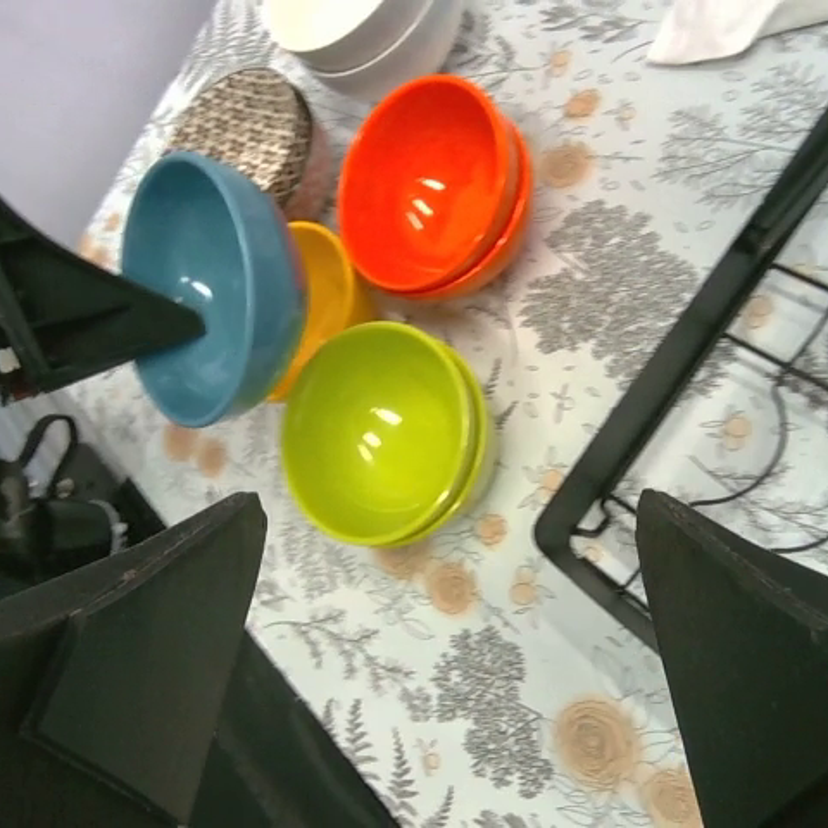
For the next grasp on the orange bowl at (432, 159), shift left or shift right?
Left

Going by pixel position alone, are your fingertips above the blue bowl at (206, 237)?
No

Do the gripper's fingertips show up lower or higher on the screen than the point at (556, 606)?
Higher

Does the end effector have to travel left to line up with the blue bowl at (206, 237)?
Yes

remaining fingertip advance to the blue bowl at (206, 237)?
198 millimetres

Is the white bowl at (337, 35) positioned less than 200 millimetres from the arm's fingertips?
No

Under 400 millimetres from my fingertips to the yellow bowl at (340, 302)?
Yes

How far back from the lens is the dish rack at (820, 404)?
302 millimetres

